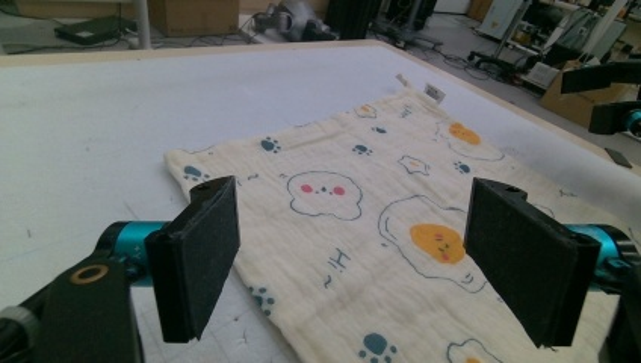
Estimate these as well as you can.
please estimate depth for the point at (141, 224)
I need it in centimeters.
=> 7.8 cm
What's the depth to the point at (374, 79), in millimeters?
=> 427 mm
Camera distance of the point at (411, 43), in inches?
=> 132.6 in
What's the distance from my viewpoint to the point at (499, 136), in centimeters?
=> 37.1 cm
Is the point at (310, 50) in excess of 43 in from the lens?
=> no
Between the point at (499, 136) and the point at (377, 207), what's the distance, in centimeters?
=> 23.1 cm
